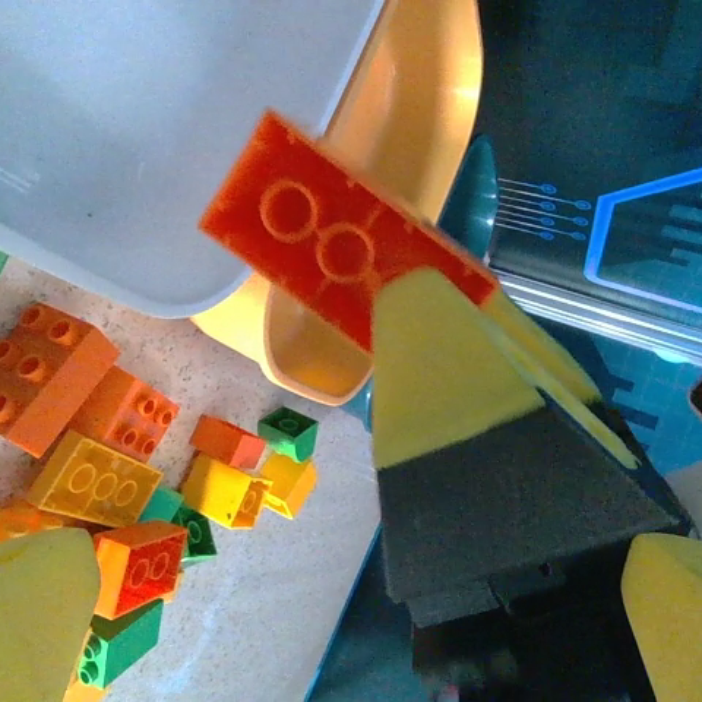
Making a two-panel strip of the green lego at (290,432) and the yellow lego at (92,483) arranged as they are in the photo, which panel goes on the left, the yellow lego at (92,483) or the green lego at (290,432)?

the yellow lego

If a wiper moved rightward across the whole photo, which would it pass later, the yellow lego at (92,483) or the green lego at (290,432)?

the green lego

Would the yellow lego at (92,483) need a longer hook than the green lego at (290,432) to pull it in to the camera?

no

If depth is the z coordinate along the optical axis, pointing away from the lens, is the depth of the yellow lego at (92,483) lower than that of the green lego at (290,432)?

yes

